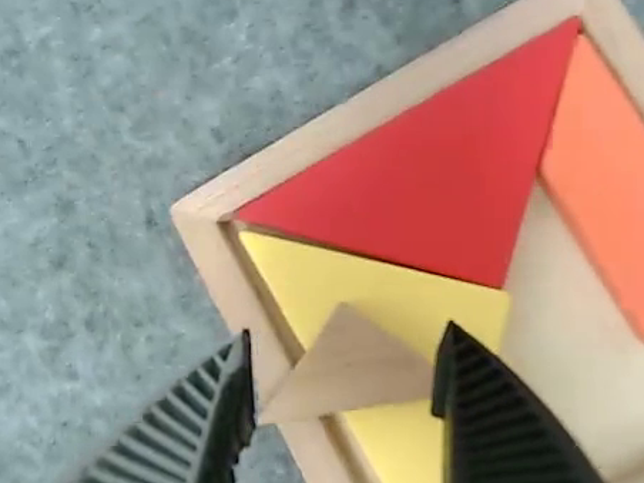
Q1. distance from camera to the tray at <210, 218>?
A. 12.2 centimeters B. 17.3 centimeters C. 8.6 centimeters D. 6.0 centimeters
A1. B

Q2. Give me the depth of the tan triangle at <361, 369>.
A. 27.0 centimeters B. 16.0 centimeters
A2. B

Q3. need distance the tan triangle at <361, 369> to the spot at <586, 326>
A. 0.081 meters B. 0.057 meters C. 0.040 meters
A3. B

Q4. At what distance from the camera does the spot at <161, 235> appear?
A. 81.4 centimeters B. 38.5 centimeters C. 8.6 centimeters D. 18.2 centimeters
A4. D

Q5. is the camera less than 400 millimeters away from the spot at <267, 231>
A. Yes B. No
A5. A

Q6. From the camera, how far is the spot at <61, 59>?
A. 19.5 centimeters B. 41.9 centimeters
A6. A

